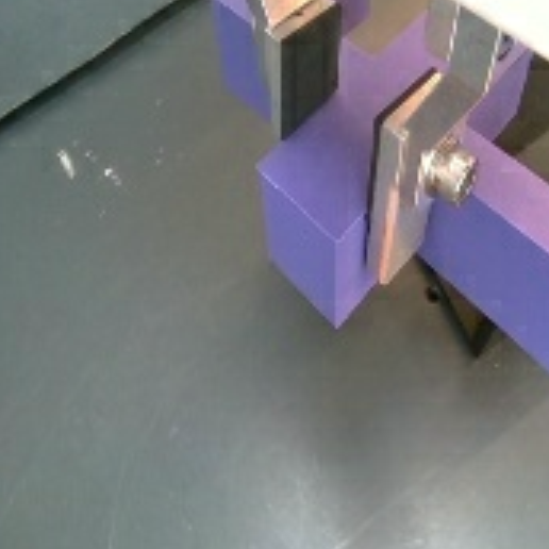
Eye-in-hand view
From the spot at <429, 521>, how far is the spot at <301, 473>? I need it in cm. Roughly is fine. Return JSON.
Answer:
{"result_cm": 6}
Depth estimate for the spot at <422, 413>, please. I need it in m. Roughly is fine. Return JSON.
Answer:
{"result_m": 0.23}
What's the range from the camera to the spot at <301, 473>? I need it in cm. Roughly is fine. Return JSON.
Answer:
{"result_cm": 24}
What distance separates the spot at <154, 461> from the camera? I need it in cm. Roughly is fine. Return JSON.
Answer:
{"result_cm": 25}
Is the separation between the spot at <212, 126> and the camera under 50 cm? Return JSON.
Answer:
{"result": true}
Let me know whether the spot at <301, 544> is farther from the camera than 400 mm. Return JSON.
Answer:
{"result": false}
